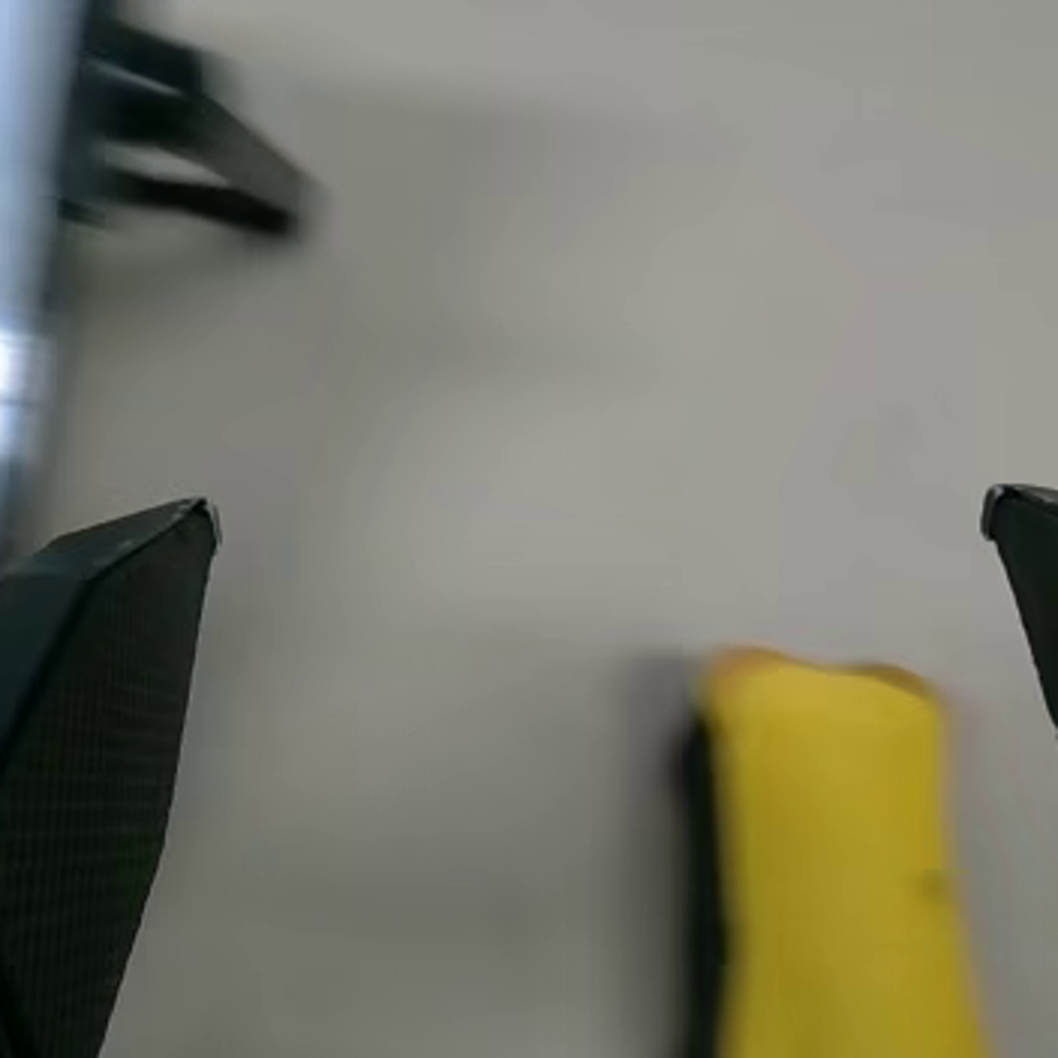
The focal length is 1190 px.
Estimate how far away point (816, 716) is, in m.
0.190
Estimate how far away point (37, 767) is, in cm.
6.7
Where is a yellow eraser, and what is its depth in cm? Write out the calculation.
Location: (837, 909)
Edge pixels: (683, 903), (960, 903)
Size in pixels = 960 - 683 = 277 px
True size ≈ 4.2 cm
Depth = focal length × true size / size in pixels = 1190 × 4.2 / 277 = 18.0 cm
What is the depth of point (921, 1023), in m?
0.168
